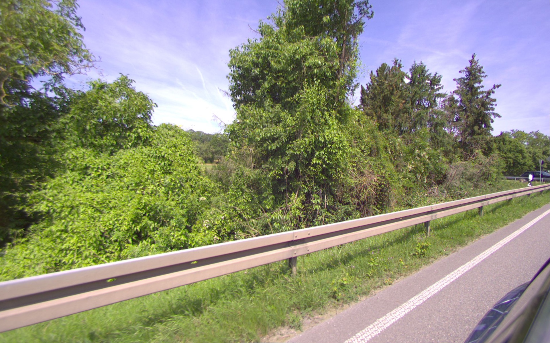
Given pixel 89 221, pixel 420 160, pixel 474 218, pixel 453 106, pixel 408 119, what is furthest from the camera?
pixel 453 106

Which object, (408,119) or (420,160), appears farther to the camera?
(408,119)

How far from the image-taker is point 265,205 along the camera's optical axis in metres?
7.93

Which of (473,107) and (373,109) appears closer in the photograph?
(373,109)

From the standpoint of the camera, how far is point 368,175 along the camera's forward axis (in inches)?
425

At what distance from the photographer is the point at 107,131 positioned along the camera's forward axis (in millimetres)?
8695

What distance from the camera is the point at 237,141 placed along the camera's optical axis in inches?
305

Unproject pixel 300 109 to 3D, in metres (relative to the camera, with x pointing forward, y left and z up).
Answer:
(7.35, -0.75, 1.46)

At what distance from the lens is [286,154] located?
7816mm

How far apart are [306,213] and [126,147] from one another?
5.61 meters

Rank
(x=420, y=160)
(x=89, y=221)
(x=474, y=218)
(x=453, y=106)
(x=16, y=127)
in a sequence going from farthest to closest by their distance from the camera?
(x=453, y=106) → (x=420, y=160) → (x=474, y=218) → (x=16, y=127) → (x=89, y=221)

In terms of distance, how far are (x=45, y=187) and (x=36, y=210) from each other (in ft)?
1.62

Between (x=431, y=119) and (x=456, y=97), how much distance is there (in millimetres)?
5851

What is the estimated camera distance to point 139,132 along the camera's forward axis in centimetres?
751

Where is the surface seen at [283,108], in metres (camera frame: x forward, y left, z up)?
(8.02, -0.34, 1.63)

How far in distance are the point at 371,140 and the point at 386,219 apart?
10.4 feet

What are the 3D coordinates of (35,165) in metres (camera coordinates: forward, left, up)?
(10.51, 8.71, 0.09)

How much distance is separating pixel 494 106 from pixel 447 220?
23.0 m

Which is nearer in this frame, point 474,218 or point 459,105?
point 474,218

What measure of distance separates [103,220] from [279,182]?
4.46 meters

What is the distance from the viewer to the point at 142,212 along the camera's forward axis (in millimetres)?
6573

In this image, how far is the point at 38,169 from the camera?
944 cm

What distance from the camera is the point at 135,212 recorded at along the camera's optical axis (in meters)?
6.06
